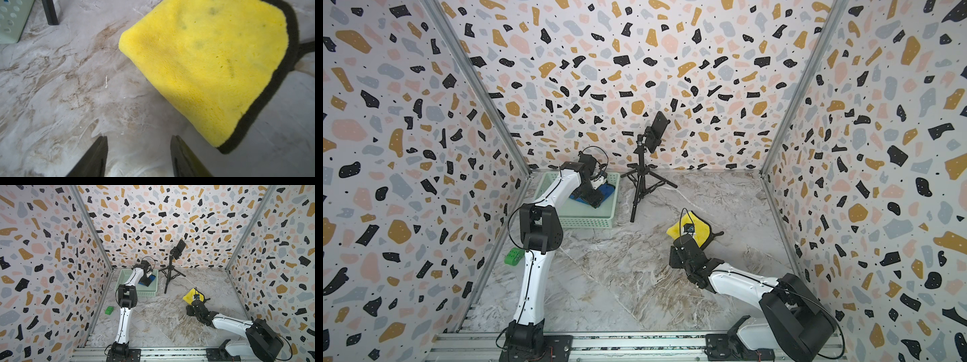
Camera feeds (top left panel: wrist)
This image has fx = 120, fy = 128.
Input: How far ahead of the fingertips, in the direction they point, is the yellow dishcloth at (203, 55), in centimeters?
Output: 6.6 cm
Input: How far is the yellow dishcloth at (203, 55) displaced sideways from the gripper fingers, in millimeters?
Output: right by 69 mm
